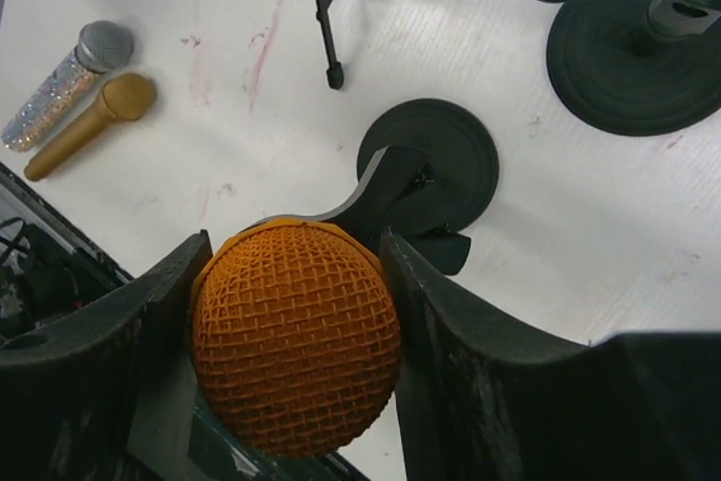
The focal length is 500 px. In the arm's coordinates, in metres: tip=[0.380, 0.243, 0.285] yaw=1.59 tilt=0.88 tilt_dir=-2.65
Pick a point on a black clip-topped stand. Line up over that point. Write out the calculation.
Black clip-topped stand: at (635, 37)
Spot straight below the gripper: (475, 169)
Offset right in the image ≈ 0.100 m
Offset up in the image ≈ 0.088 m
Image right, in the arm's axes = (cos(yaw), sin(yaw)) = (cos(1.59), sin(1.59)) = (-0.019, 1.000)
Image up, in the arm's axes = (-sin(yaw), cos(yaw)) = (-1.000, -0.019)
Move = offset right × image right + offset up × image up = 0.100 × (-0.019, 1.000) + 0.088 × (-1.000, -0.019) = (-0.090, 0.098) m
Target = tip + move = (0.380, 0.243) + (-0.090, 0.098) = (0.290, 0.341) m
Length of the move = √((-0.090)² + 0.098²) = 0.133 m
Lined up to begin with (within 0.02 m)? 0.133 ≥ 0.02, so no
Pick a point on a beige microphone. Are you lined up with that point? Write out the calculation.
Beige microphone: at (127, 97)
Spot straight below the gripper: (475, 169)
Offset right in the image ≈ -0.334 m
Offset up in the image ≈ 0.063 m
Image right, in the arm's axes = (cos(yaw), sin(yaw)) = (cos(1.59), sin(1.59)) = (-0.019, 1.000)
Image up, in the arm's axes = (-sin(yaw), cos(yaw)) = (-1.000, -0.019)
Move = offset right × image right + offset up × image up = -0.334 × (-0.019, 1.000) + 0.063 × (-1.000, -0.019) = (-0.057, -0.335) m
Target = tip + move = (0.380, 0.243) + (-0.057, -0.335) = (0.323, -0.092) m
Length of the move = √((-0.057)² + (-0.335)²) = 0.340 m
Lined up (within 0.02 m)? 0.340 ≥ 0.02, so no
